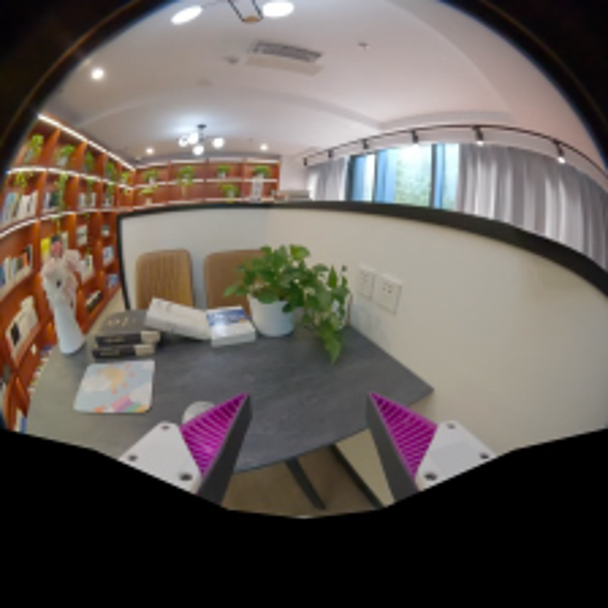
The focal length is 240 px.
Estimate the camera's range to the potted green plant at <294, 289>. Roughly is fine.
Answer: That's 67 cm.
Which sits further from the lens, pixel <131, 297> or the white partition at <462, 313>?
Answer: The farther one is pixel <131, 297>.
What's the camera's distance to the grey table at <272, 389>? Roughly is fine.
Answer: Depth: 53 cm.
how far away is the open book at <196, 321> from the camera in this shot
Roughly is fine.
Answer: About 70 cm.
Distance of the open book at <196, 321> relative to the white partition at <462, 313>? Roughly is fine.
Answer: Close to 74 cm.
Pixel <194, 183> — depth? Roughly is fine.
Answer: 384 cm or so.
